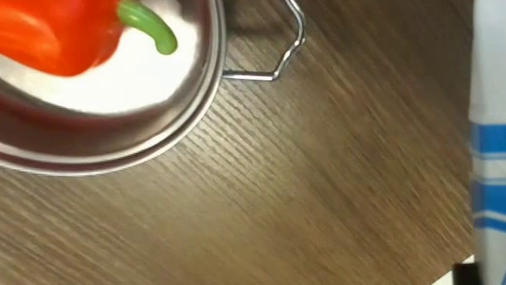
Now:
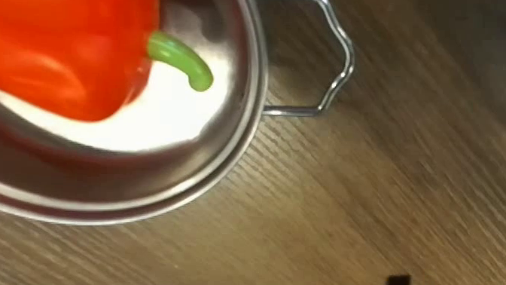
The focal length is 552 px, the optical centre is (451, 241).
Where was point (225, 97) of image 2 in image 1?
[191, 65]
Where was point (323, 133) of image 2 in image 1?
[282, 102]
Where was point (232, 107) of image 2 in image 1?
[197, 73]
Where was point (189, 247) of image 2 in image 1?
[157, 208]
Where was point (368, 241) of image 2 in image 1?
[327, 207]
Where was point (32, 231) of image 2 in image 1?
[7, 188]
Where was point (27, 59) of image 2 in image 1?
[7, 14]
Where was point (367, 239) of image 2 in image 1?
[326, 205]
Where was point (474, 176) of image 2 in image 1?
[425, 148]
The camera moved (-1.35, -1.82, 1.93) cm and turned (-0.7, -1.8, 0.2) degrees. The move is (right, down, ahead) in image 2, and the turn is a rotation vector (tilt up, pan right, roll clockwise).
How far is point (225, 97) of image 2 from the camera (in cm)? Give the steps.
Match in image 1: (191, 65)
Lens distortion: small
Without the rotation = (191, 65) rotated by (0.7, 1.8, -0.2) degrees = (210, 61)
Parallax in y = 61 - 97 = -36 px
Pixels from centre = 61 - 241 = -180 px
Depth = (focal length × move down - pixels from centre × move ahead) / parallax = (552 × (-1.82) - (-180) × 1.93) / (-36) = (-1004.64 - (-347.4)) / (-36) = -657.24 / (-36) = 18.3 cm
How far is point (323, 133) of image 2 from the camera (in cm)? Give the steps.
Match in image 1: (282, 102)
Lens distortion: small
Without the rotation = (282, 102) rotated by (0.7, 1.8, -0.2) degrees = (300, 97)
Parallax in y = 97 - 133 = -36 px
Pixels from centre = 97 - 241 = -144 px
Depth = (focal length × move down - pixels from centre × move ahead) / parallax = (552 × (-1.82) - (-144) × 1.93) / (-36) = (-1004.64 - (-277.92)) / (-36) = -726.72 / (-36) = 20.2 cm
